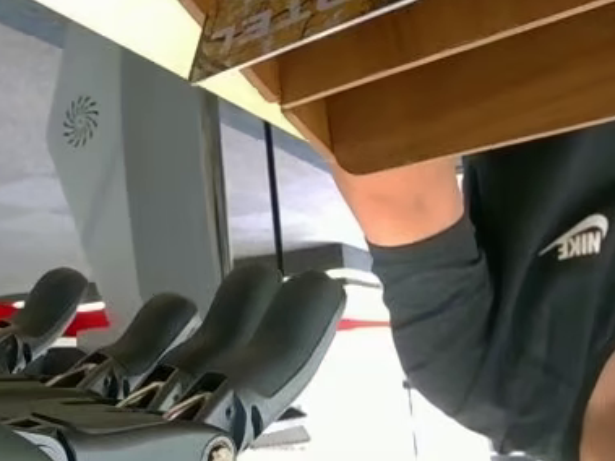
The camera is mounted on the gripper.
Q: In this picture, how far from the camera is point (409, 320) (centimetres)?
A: 64.4
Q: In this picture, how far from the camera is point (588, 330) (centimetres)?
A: 70.9
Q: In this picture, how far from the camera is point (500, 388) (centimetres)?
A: 69.4
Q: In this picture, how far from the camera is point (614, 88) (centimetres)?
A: 19.8
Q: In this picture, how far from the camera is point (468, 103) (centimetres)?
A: 21.5
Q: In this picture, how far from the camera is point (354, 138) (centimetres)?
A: 23.3
